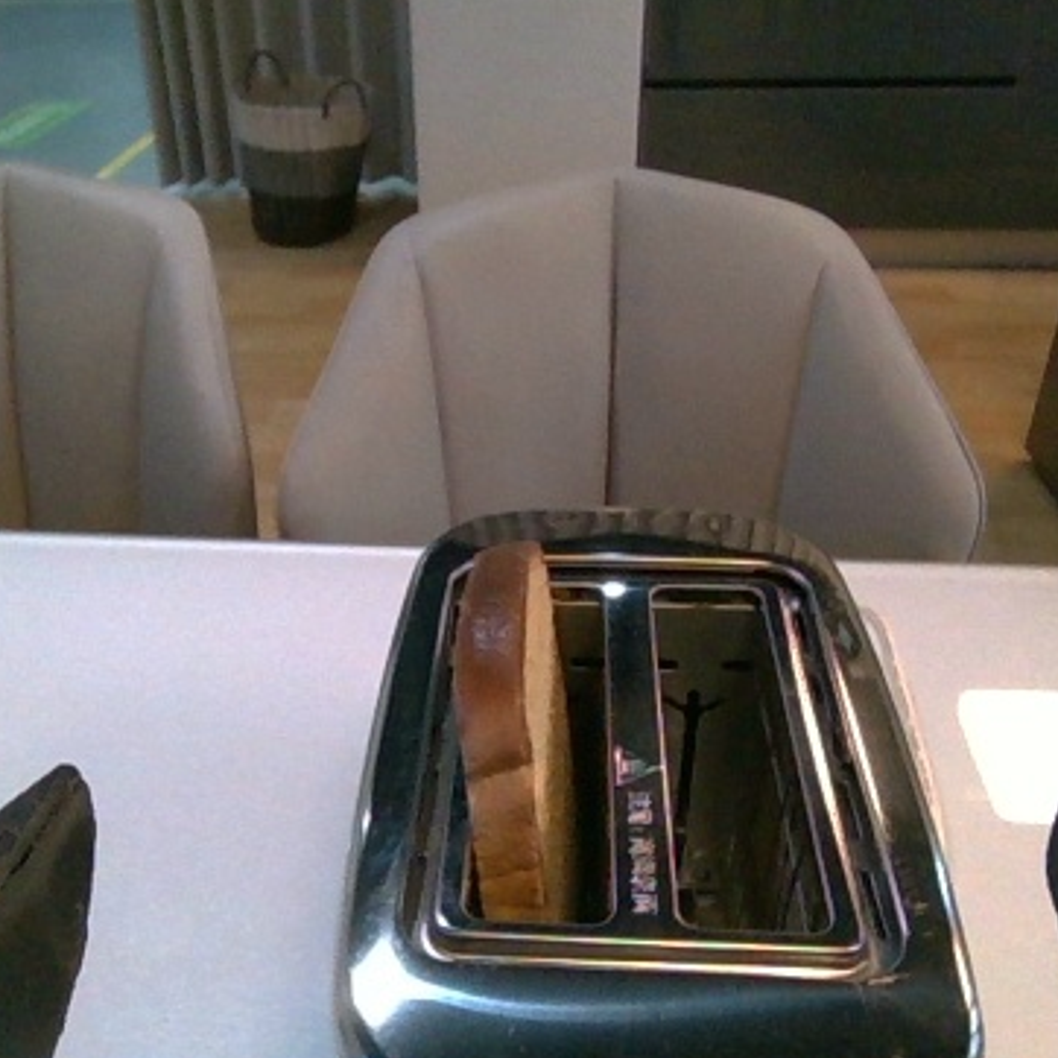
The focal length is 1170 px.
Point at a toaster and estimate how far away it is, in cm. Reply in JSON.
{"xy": [737, 1050], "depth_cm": 24.9}
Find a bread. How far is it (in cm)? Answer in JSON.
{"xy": [510, 673], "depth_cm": 30.0}
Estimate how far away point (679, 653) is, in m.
0.409
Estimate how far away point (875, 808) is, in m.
0.309
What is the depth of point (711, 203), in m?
0.879
